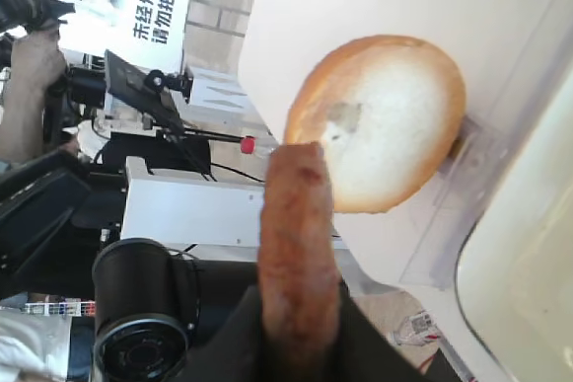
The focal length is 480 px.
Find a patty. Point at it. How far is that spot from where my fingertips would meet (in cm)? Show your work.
Where the fingertips would meet: at (296, 318), depth ≈ 12.2 cm
Patty: at (297, 257), depth ≈ 9.0 cm
Forward = object depth - fingertip depth = 9.0 - 12.2 = -3.2 cm
Right of the fingertips ≈ 0.0 cm
Down from the fingertips ≈ -1.8 cm
Distance = √(forward² + right² + down²) = √((-3.2)² + 0.0² + (-1.8)²) = 3.7 cm
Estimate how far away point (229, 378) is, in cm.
7.7
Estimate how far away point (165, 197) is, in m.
0.89
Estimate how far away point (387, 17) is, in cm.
35.0
